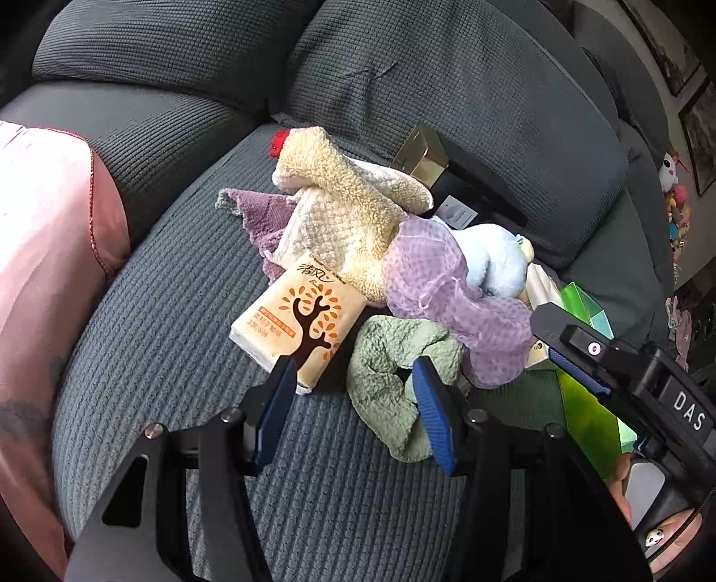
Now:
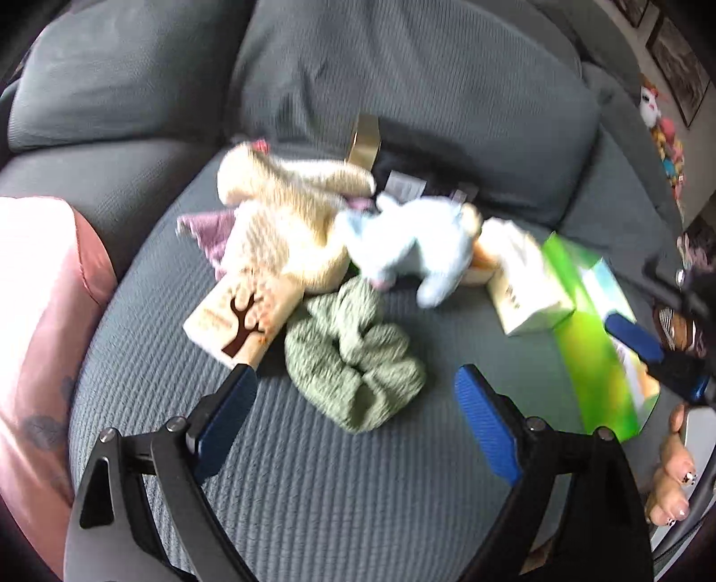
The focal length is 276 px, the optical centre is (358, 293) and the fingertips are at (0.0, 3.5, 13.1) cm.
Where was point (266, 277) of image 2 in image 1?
[331, 282]
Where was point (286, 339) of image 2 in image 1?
[353, 358]
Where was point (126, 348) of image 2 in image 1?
[141, 335]
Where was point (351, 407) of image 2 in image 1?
[406, 437]
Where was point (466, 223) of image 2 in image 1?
[526, 250]
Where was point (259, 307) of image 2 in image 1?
[325, 317]
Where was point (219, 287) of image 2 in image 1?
[279, 285]
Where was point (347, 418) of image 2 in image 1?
[400, 447]
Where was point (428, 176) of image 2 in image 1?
[475, 207]
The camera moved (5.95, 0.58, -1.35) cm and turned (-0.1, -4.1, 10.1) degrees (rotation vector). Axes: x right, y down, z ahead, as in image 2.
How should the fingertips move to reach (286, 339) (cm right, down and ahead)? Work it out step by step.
Match in image 1: (353, 358)
Lens distortion: small
With the camera's turn undone = (353, 358) rotated by (0.1, 4.1, -10.1) degrees = (384, 356)
Disparity in x = 384 − 286 = 98 px
Pixels from centre = 384 − 358 = 26 px
Depth = (focal length × move right − pixels from centre × move ahead) ÷ disparity = (276 × 5.95 − 26 × (-1.35)) ÷ 98 = (1642.2 − (-35.1)) ÷ 98 = 1677.3 ÷ 98 = 17.1 cm
Right of the camera ≈ -4.6 cm
Down from the camera ≈ 3.0 cm
Offset = (right, down, depth) − fingertips = (-4.6, 3.0, 17.1) − (0.0, 3.5, 13.1) = (-4.6, -0.5, 4.0) cm
Between the fingers? no
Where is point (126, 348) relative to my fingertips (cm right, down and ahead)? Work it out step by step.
Match in image 1: (141, 335)
Lens distortion: too large to triangulate
Estimated depth ≈ 14.8 cm
Right of the camera ≈ -17.3 cm
Down from the camera ≈ 4.1 cm
Offset = (right, down, depth) − fingertips = (-17.3, 4.1, 14.8) − (0.0, 3.5, 13.1) = (-17.3, 0.6, 1.7) cm
Between the fingers? no
